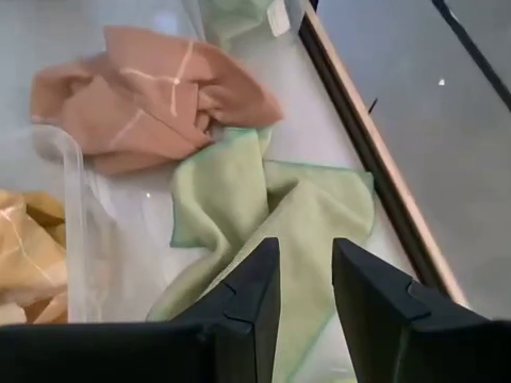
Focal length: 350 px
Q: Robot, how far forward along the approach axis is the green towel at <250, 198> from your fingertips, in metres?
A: 0.255 m
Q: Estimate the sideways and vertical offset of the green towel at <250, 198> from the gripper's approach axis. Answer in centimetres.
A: 3.9 cm to the left, 8.3 cm down
